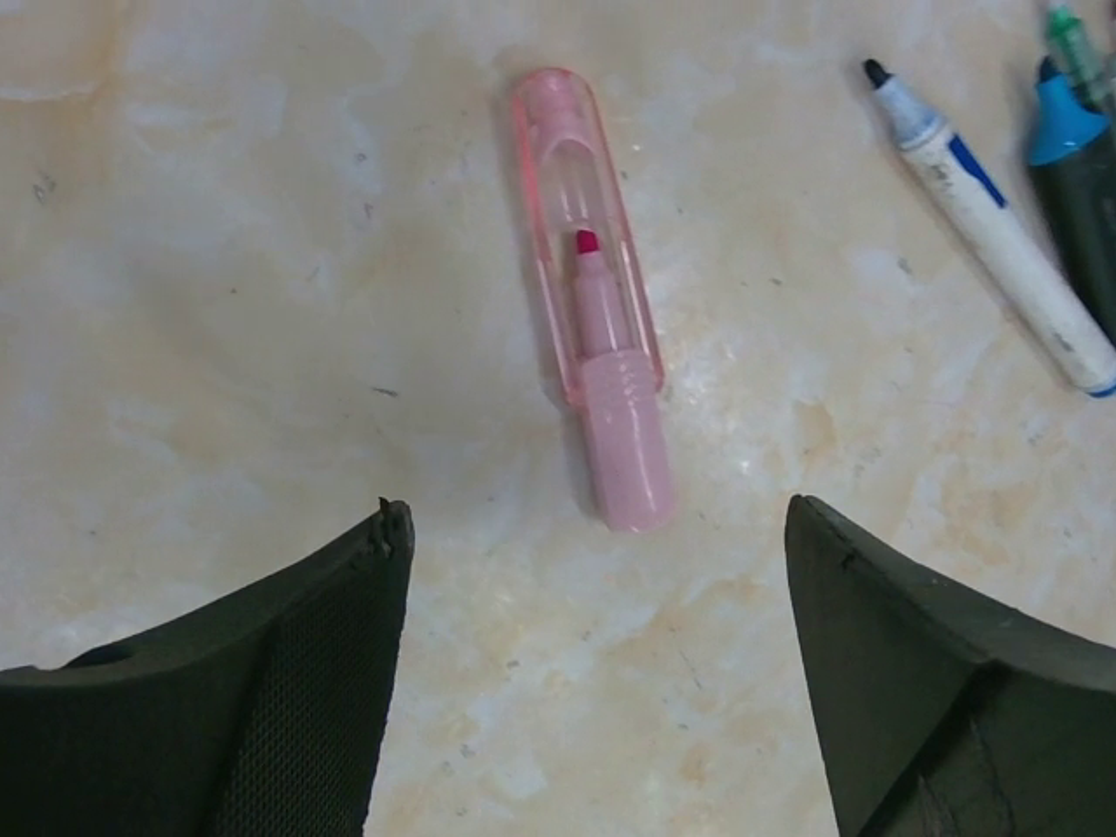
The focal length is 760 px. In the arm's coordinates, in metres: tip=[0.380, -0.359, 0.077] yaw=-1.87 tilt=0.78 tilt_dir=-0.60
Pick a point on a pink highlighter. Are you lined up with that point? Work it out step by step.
Pink highlighter: at (600, 323)
Where the gripper would land, going straight down: (543, 462)
Offset right in the image ≈ 0.015 m
Offset up in the image ≈ 0.037 m
Image right, in the arm's axes = (cos(yaw), sin(yaw)) = (cos(-1.87), sin(-1.87)) = (-0.295, -0.956)
Image up, in the arm's axes = (-sin(yaw), cos(yaw)) = (0.956, -0.295)
Move = offset right × image right + offset up × image up = 0.015 × (-0.295, -0.956) + 0.037 × (0.956, -0.295) = (0.031, -0.025) m
New position = tip + move = (0.380, -0.359) + (0.031, -0.025) = (0.411, -0.384) m
Length of the move = √(0.031² + (-0.025)²) = 0.040 m
Lined up (within 0.02 m)? 0.040 ≥ 0.02, so no
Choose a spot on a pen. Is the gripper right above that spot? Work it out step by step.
Pen: at (933, 149)
Where the gripper would land, going straight down: (543, 462)
Offset right in the image ≈ 0.109 m
Offset up in the image ≈ 0.086 m
Image right, in the arm's axes = (cos(yaw), sin(yaw)) = (cos(-1.87), sin(-1.87)) = (-0.295, -0.956)
Image up, in the arm's axes = (-sin(yaw), cos(yaw)) = (0.956, -0.295)
Move = offset right × image right + offset up × image up = 0.109 × (-0.295, -0.956) + 0.086 × (0.956, -0.295) = (0.050, -0.130) m
New position = tip + move = (0.380, -0.359) + (0.050, -0.130) = (0.430, -0.489) m
Length of the move = √(0.050² + (-0.130)²) = 0.139 m
Lined up (within 0.02 m)? 0.139 ≥ 0.02, so no
